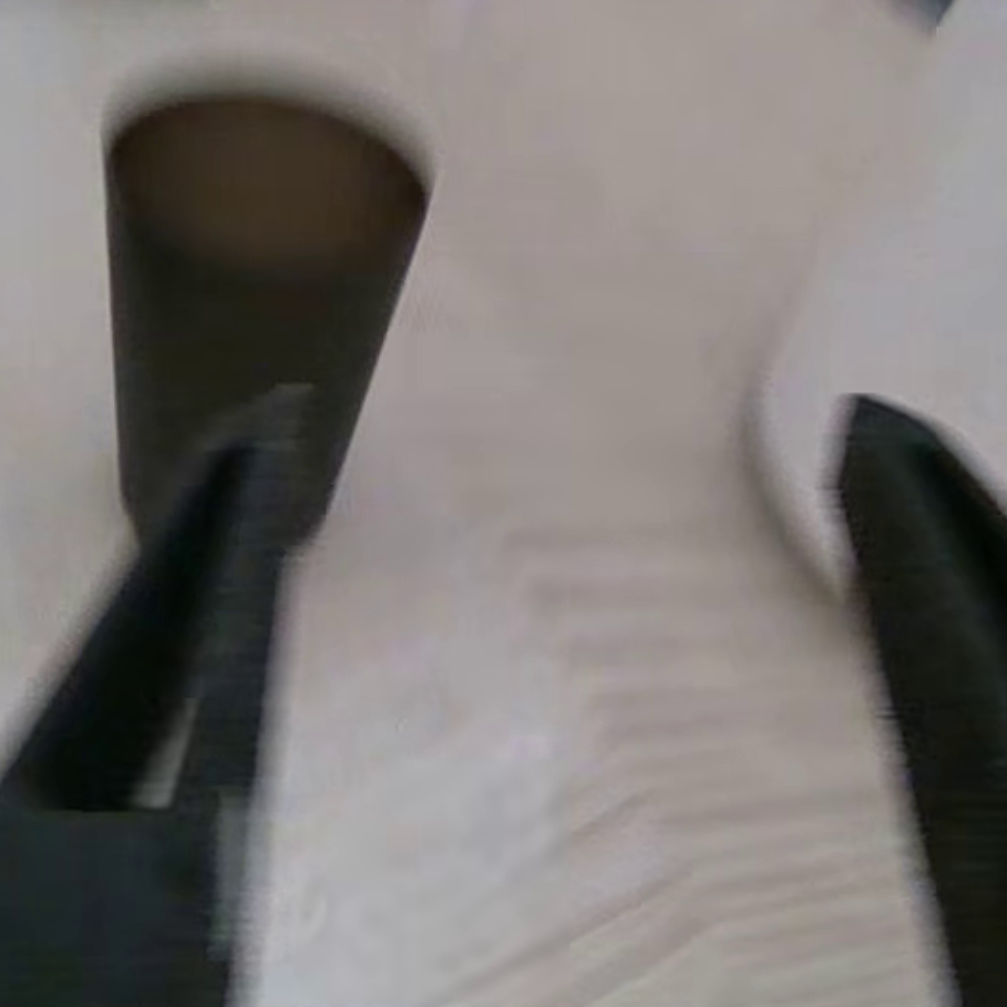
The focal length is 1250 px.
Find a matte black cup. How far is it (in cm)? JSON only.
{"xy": [266, 189], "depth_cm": 30.4}
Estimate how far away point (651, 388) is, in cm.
42.7
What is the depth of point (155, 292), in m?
0.286
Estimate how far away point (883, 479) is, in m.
0.113
